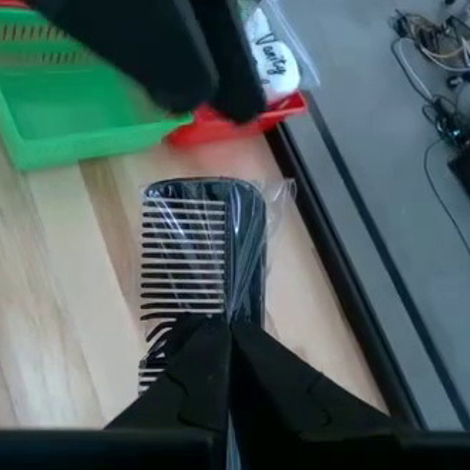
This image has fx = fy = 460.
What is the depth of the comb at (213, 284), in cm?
11.3
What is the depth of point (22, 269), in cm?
32.6
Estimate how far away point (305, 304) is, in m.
0.45
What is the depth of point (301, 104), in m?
0.47
